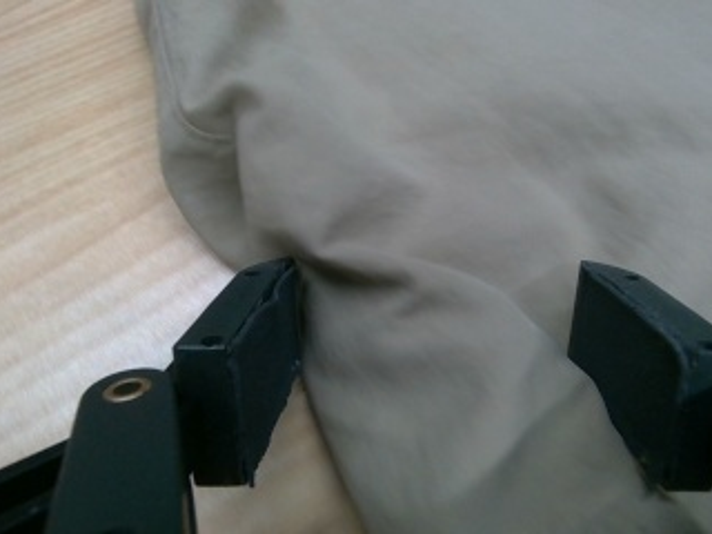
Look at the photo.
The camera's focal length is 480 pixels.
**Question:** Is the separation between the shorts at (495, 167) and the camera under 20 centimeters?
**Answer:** Yep

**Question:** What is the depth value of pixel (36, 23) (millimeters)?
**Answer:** Approx. 153 millimeters

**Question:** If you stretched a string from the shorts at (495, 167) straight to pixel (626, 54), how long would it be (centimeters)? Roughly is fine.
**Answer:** Approx. 6 centimeters

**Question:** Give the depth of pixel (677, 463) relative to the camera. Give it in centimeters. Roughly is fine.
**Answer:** Approx. 7 centimeters

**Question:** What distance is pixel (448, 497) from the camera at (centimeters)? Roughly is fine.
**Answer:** Approx. 8 centimeters

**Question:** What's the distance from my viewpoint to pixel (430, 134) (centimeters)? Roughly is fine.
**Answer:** Approx. 12 centimeters

